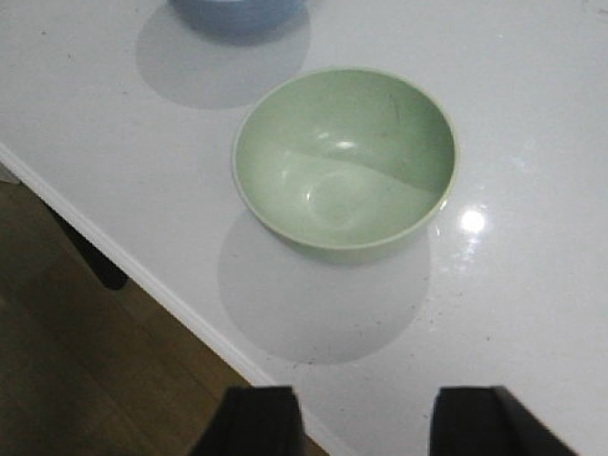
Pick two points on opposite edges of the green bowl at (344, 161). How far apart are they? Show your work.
Actual size ~ 12.5 cm
Edges: (259, 102), (430, 216)
Apparent size = sqrt((430 - 259)**2 + (216 - 102)**2) = 206 px
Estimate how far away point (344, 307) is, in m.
0.377
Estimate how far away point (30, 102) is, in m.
0.460
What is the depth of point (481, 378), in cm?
35.5
